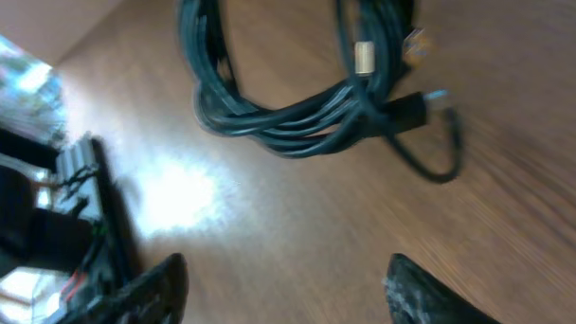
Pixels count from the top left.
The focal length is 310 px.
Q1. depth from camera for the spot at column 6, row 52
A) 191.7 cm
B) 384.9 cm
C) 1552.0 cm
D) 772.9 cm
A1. A

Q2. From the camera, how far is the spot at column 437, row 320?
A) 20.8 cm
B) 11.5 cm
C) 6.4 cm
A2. C

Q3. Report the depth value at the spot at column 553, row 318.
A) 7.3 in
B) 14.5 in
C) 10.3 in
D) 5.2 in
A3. A

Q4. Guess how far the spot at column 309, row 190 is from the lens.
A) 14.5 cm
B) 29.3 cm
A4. B

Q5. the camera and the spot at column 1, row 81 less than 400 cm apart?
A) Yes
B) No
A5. A

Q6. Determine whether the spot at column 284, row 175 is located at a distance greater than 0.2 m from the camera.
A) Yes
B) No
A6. A

